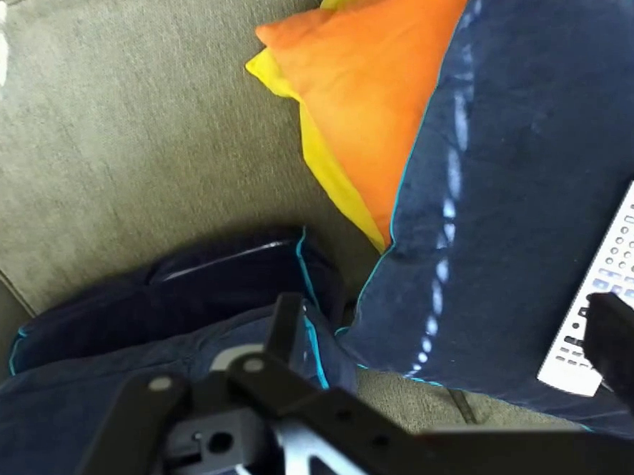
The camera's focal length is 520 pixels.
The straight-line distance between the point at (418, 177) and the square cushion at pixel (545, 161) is 11 centimeters.
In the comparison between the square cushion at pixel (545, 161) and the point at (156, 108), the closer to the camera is the square cushion at pixel (545, 161).
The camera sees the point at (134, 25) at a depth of 63 centimeters.
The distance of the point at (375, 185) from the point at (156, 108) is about 30 centimeters.
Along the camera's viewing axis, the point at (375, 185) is 58 centimeters out.
